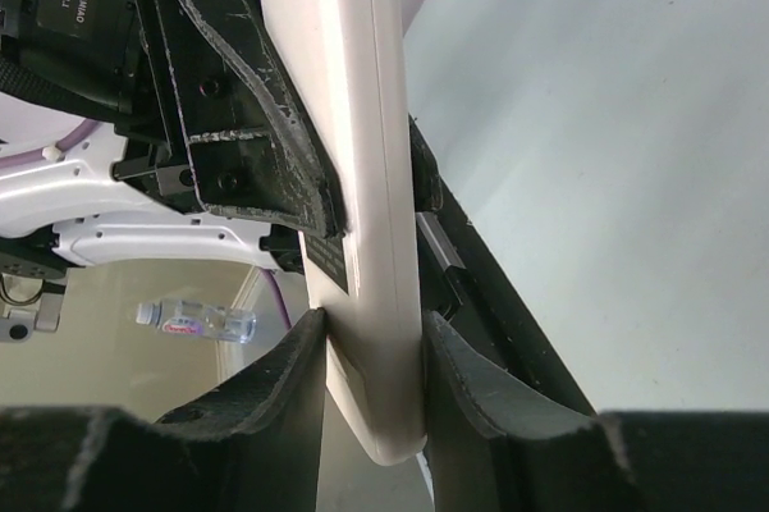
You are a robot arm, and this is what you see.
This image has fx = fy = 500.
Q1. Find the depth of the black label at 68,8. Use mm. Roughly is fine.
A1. Approximately 210 mm.

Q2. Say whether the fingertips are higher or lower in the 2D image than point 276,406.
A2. Higher.

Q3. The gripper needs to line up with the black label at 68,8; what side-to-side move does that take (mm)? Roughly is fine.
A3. 131 mm to the left.

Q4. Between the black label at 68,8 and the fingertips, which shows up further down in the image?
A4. The fingertips.

